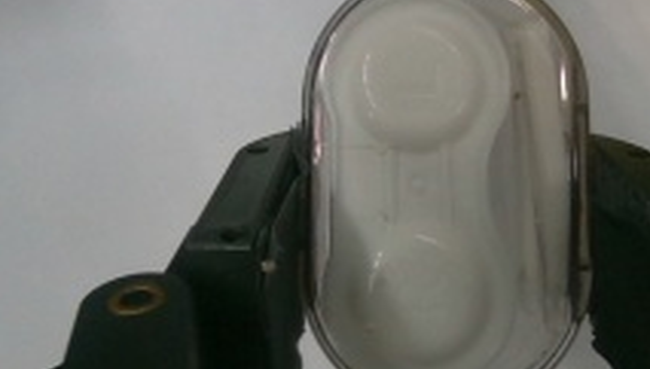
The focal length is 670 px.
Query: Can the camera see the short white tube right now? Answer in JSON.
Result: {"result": false}
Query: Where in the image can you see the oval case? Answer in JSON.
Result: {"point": [444, 208]}
